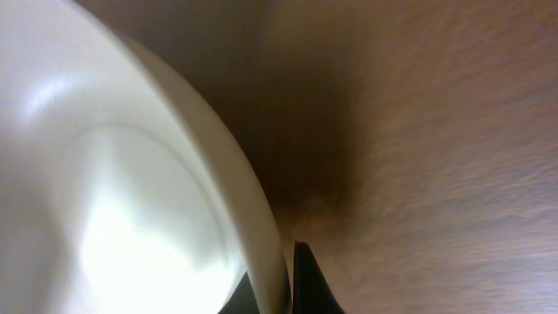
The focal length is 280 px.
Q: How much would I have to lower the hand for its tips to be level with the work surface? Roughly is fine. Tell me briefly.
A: To bring its tips level with the work surface, the hand must descend 3 cm.
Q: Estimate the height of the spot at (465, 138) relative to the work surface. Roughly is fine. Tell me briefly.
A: The spot at (465, 138) is 0 cm above the work surface.
